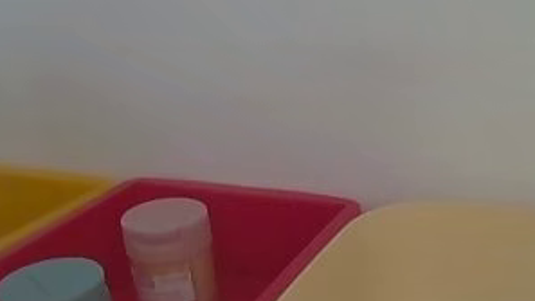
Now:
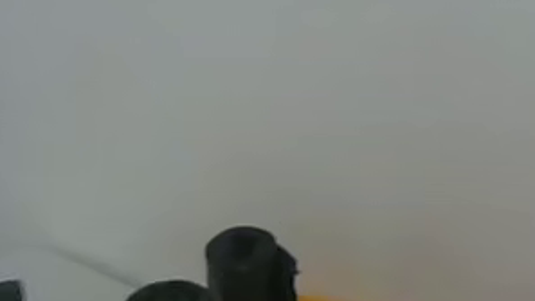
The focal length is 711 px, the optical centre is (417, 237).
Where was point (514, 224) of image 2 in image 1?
[126, 44]
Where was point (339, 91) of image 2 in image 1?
out of view
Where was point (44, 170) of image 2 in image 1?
out of view
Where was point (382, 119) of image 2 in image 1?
out of view
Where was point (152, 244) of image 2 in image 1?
out of view
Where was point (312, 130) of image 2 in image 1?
out of view
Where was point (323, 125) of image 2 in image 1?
out of view
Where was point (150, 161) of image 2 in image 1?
out of view
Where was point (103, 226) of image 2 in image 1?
out of view
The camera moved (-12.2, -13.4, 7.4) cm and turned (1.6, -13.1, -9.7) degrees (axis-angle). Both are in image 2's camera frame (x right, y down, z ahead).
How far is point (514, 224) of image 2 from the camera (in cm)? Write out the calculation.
Same point in image 1: (126, 44)
Lens distortion: small
With the camera's turn undone = (126, 44) rotated by (-1.6, 13.1, 9.7) degrees = (335, 46)
Shift in x = 335 − 514 = -179 px
Pixels from centre = 335 − 417 = -82 px
Depth = (focal length × move right − pixels from centre × move ahead) ÷ shift = (711 × (-12.2) − (-82) × 7.4) ÷ (-179) = (-8674.2 − (-606.8)) ÷ (-179) = -8067.4 ÷ (-179) = 45.1 cm
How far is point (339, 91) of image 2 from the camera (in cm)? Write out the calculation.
Same point in image 1: out of view, so can't triangulate
Depth ≈ 48.2 cm
